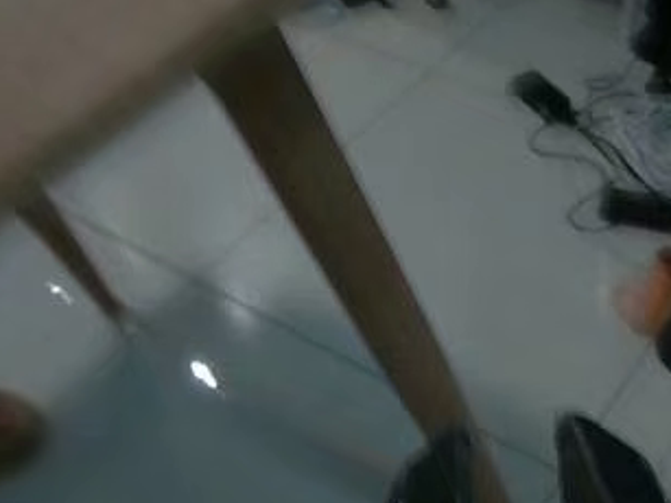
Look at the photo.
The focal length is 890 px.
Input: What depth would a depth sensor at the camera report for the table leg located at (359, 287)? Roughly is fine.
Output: 548 mm
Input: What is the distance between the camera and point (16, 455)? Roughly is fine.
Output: 976 mm
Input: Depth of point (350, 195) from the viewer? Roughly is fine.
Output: 508 mm
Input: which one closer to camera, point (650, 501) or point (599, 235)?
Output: point (650, 501)
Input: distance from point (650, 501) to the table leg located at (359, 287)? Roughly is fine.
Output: 465 mm
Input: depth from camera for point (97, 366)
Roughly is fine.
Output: 1036 mm
